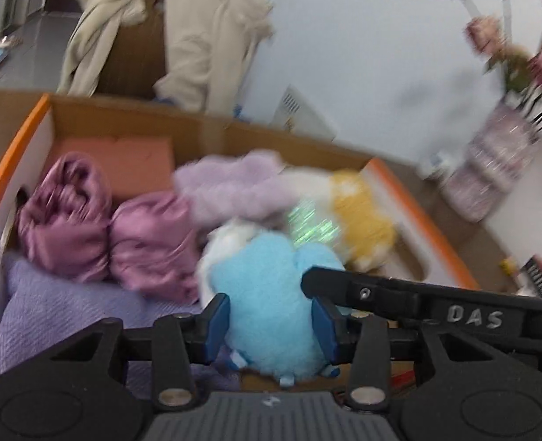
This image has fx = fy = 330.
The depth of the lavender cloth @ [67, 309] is 0.118 m.
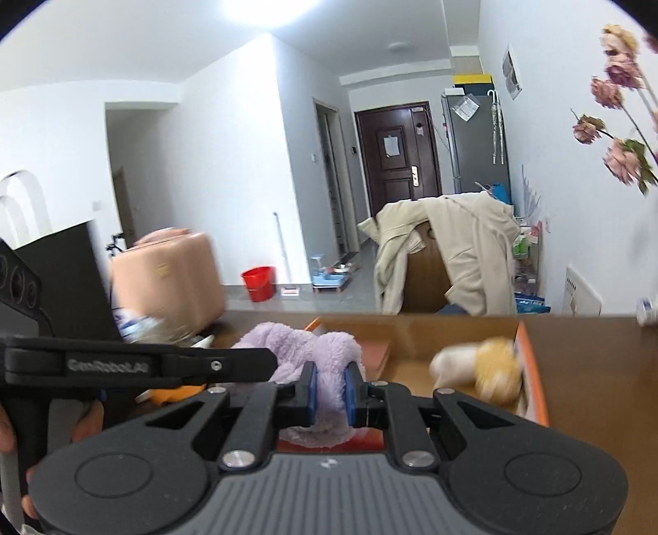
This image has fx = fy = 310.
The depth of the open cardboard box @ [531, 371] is 0.279 m.
